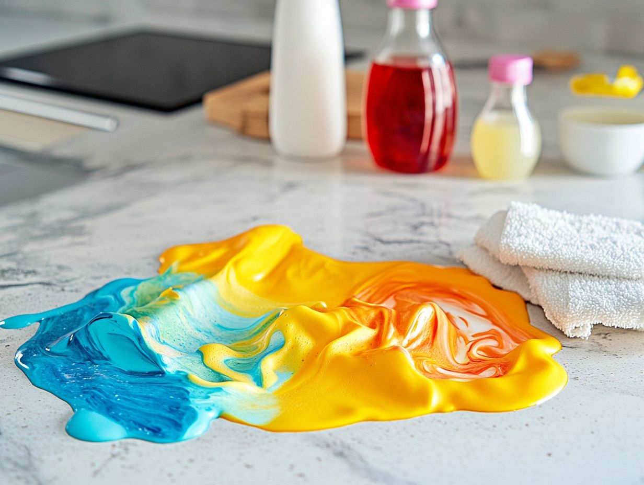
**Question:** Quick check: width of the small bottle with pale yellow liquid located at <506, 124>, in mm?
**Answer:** Approximately 65 mm.

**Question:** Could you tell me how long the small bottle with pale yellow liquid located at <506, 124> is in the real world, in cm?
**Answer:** Approximately 13.1 cm.

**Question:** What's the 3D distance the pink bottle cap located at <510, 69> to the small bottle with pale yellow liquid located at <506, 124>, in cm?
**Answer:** Approximately 6.2 cm.

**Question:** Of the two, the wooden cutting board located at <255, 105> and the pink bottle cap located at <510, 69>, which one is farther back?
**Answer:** The wooden cutting board.

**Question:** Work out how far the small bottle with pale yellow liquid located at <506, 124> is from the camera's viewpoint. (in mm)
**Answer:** Approximately 1290 mm.

